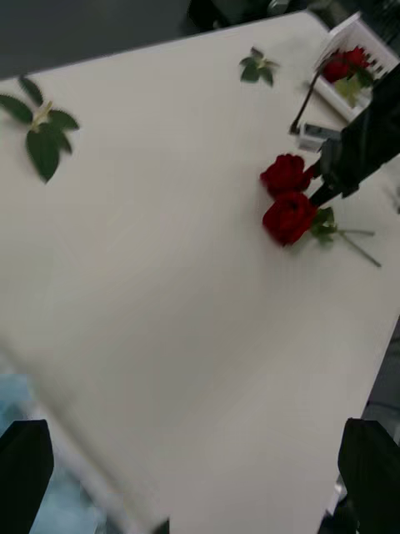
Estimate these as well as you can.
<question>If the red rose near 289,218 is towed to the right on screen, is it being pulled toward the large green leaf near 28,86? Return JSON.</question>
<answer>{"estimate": "no"}</answer>
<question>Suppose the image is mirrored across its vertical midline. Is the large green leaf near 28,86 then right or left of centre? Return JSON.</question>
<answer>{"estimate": "right"}</answer>
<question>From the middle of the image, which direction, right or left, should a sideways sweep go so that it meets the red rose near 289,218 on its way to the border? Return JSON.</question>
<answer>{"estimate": "right"}</answer>
